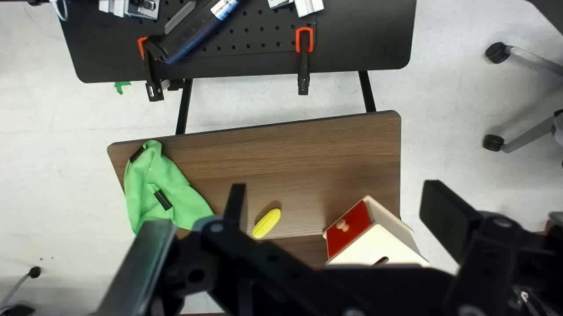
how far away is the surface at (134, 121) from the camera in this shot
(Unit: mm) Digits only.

1395

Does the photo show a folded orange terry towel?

No.

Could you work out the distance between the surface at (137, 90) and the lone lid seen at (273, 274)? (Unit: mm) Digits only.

No lone lid visible.

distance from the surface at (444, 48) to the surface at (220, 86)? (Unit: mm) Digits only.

849

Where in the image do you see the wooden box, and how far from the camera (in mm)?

(371, 246), 573 millimetres

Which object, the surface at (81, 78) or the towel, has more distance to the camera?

towel

